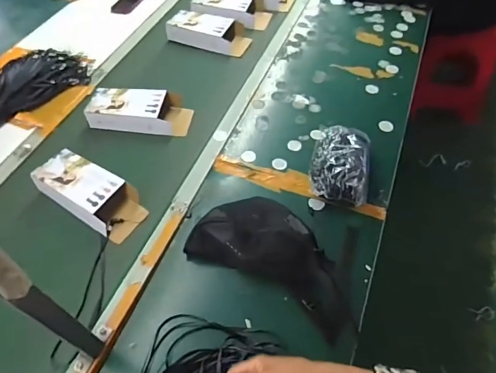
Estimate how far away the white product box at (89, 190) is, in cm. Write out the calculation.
Opposite edges: (47, 160), (138, 225)
True span ≈ 24.2 cm
Span in pixels = √((138 - 47)² + (225 - 160)²) = 112 px
Focal length ≈ 380 px
Depth = focal length · true span / span in pixels = 380 · 24.2 / 112 = 82.1 cm
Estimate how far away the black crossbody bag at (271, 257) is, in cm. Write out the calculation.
Opposite edges: (193, 227), (353, 323)
True span ≈ 35.7 cm
Span in pixels = √((353 - 193)² + (323 - 227)²) = 187 px
Depth = focal length · true span / span in pixels = 380 · 35.7 / 187 = 72.5 cm
